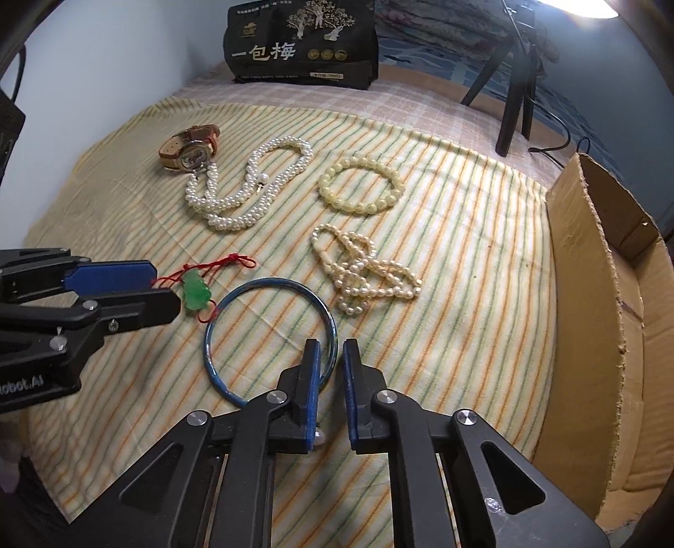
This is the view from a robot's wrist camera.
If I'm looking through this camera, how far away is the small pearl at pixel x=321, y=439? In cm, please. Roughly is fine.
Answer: 10 cm
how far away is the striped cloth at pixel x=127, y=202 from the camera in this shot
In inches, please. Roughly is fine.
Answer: 7 in
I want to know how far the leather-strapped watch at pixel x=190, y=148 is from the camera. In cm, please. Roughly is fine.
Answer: 18 cm
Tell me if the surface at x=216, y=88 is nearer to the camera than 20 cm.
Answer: no
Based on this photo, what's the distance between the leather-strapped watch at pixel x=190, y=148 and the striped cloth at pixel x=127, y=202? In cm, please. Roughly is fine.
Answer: 8 cm
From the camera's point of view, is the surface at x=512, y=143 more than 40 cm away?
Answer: no
